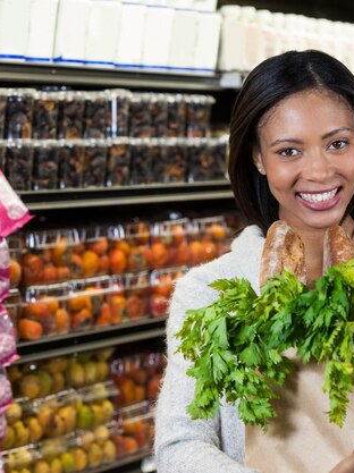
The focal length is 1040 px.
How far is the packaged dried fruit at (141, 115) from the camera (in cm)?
411.7
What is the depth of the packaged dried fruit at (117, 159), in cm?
398.8
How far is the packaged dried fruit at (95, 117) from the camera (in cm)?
391.2
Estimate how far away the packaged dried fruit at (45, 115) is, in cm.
372.1
